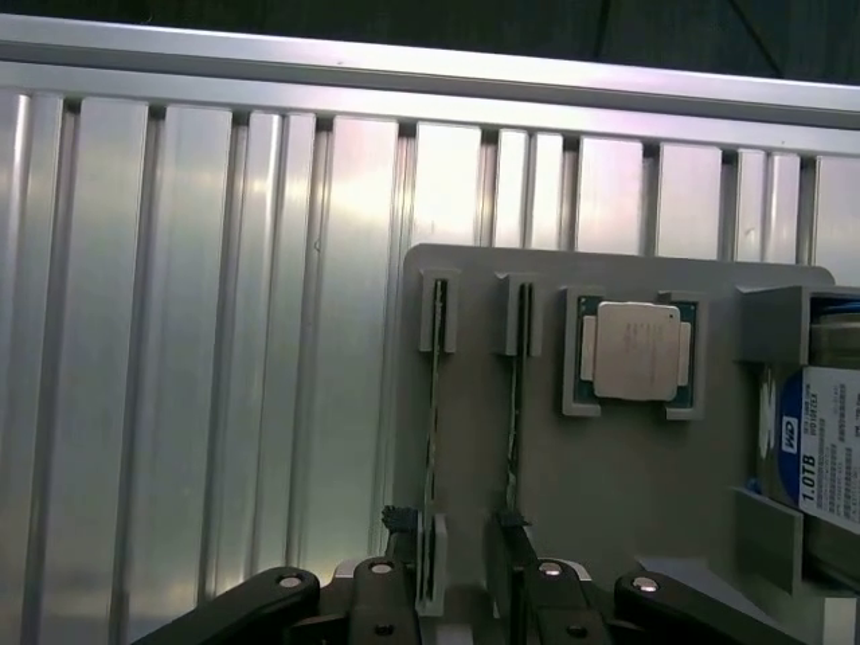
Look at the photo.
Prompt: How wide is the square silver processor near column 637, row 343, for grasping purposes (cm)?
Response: Roughly 3.8 centimeters.

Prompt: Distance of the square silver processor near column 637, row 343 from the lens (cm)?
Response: That's 23.3 centimeters.

